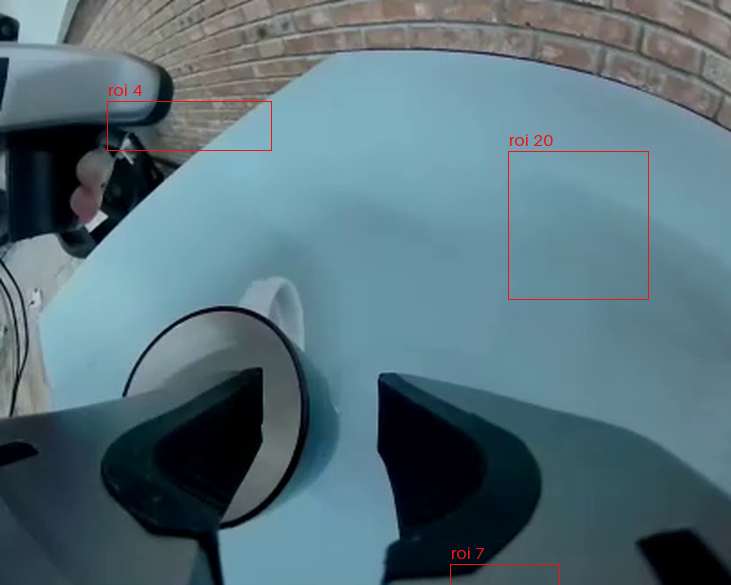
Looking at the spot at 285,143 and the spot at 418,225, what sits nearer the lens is the spot at 418,225.
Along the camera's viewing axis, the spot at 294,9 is 0.42 m out.
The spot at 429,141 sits 0.28 m from the camera.
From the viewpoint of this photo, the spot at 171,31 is 0.57 m away.
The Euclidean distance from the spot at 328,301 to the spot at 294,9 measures 0.73 m.
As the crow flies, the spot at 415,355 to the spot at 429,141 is 0.24 m.
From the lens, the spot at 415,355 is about 0.19 m away.
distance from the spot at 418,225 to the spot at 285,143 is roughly 0.23 m
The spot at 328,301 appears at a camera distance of 0.21 m.
